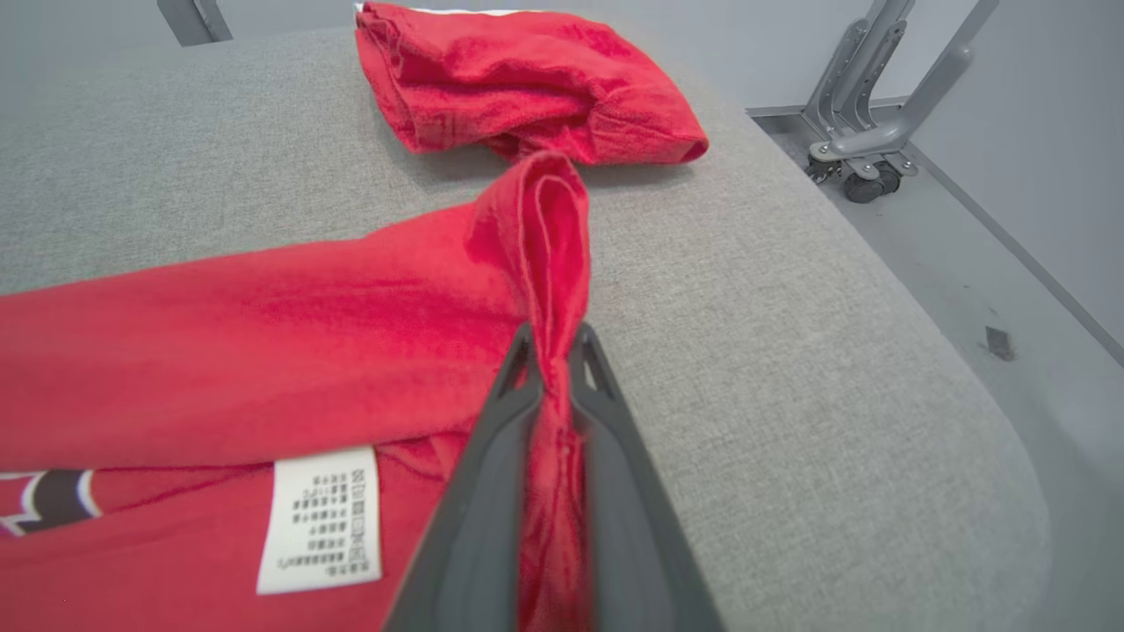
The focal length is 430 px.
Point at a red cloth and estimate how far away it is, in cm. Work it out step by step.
Location: (529, 82)
Edge pixels: (367, 76), (682, 95)
Size in the image = sqrt((682 - 367)^2 + (95 - 76)^2) = 316 px
Real size: about 13.7 cm
Depth = focal length * real size / size in the image = 430 * 13.7 / 316 = 18.6 cm
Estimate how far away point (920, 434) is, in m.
0.146
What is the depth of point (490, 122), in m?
0.180
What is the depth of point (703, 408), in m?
0.149
